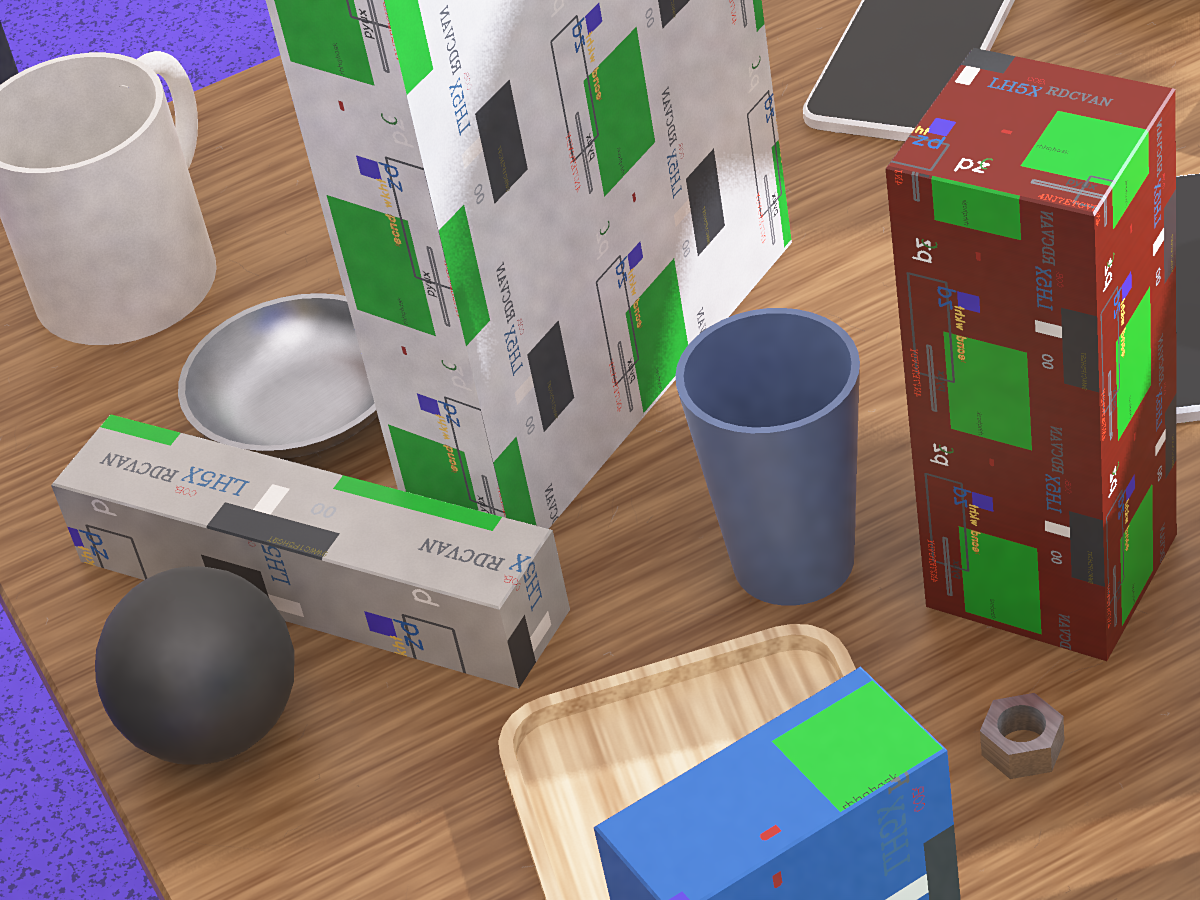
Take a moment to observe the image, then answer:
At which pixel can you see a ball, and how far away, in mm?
(194, 665), 994 mm

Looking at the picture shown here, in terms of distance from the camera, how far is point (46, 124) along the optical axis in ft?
4.05

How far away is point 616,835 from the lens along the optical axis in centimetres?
78.3

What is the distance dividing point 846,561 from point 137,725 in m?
0.27

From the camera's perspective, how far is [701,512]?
3.611ft

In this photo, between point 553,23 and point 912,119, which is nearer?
point 553,23

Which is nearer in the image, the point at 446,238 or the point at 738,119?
the point at 446,238

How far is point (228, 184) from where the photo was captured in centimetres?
129.9

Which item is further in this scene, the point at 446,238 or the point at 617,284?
the point at 617,284

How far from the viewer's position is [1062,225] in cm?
88.2

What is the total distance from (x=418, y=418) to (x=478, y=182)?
4.48 inches

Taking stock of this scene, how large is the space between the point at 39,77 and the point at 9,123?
0.02 meters

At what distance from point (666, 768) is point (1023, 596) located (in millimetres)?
143

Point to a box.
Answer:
[1040,344]

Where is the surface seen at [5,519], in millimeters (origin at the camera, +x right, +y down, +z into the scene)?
(-244, 29, 1155)

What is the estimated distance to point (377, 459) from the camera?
1.15 m

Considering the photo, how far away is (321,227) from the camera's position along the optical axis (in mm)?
1265

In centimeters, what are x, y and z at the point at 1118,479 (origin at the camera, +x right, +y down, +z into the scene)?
(17.9, 1.0, 96.9)

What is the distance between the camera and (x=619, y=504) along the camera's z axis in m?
1.11
